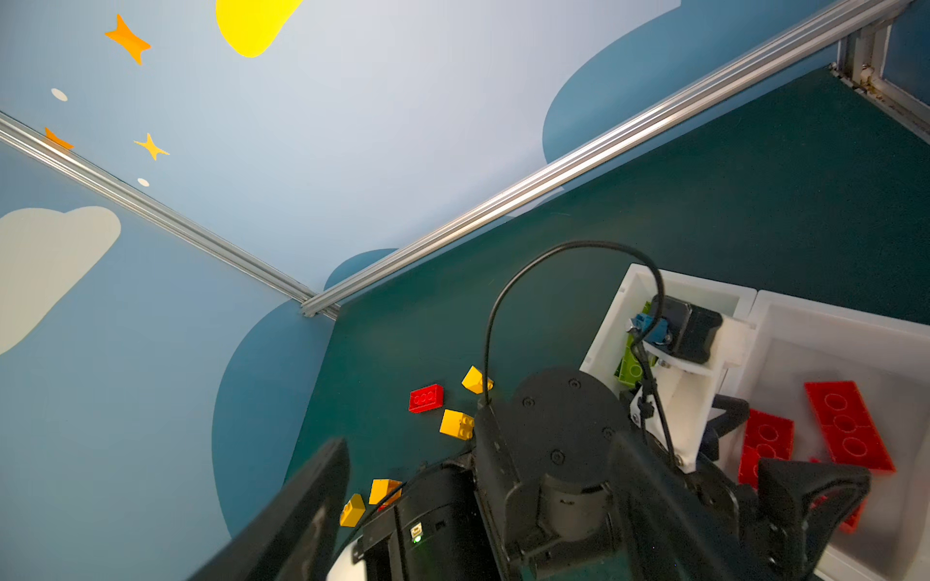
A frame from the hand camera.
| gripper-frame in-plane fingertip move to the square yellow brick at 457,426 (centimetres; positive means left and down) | [1.1, 33.6] |
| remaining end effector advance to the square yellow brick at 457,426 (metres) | 0.278 |
